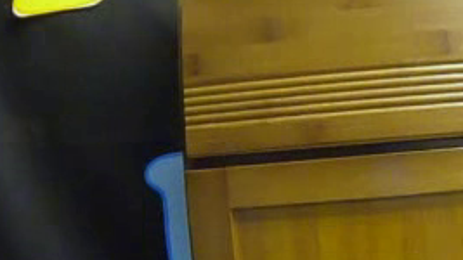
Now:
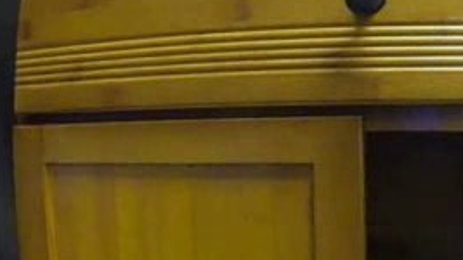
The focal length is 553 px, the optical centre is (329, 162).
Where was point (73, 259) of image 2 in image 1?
out of view
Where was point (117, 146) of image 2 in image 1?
[322, 183]
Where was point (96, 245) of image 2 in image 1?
out of view
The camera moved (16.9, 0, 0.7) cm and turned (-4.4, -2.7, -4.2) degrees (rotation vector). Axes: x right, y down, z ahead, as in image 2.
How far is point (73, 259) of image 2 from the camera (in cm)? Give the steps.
Match in image 1: out of view, so can't triangulate
Depth: about 40.2 cm
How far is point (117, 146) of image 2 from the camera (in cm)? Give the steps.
Match in image 1: (322, 183)
Lens distortion: too large to triangulate
Depth: about 38.5 cm
